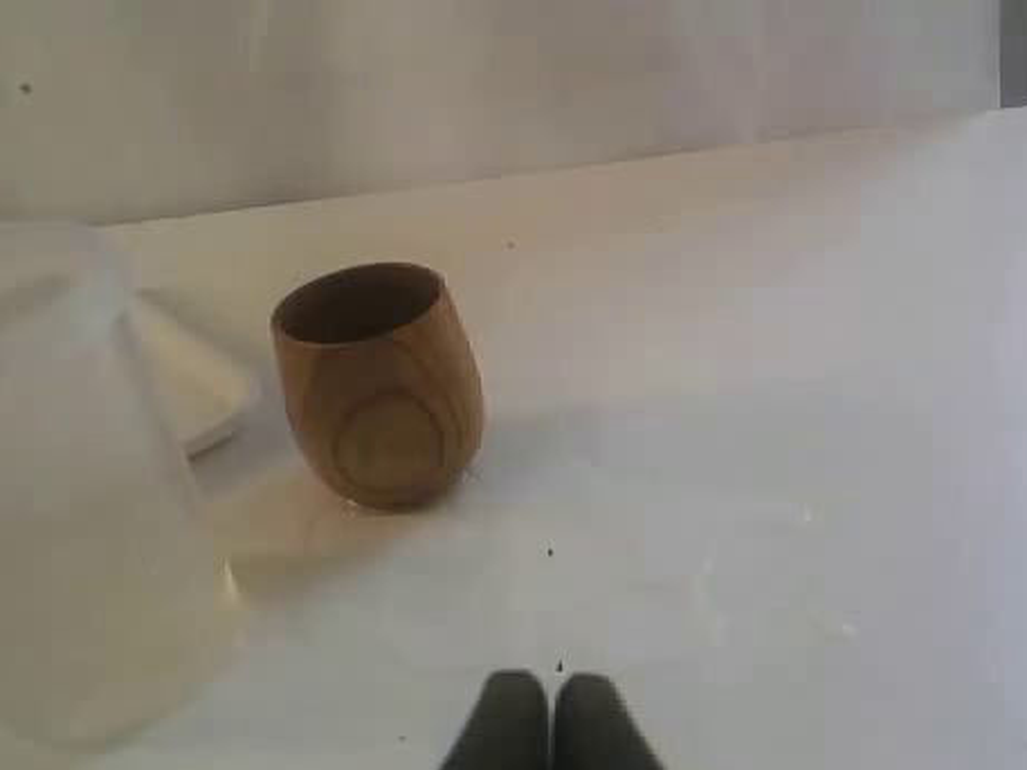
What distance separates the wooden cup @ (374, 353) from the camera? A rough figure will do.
0.42 m
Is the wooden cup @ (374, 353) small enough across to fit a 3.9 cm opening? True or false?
False
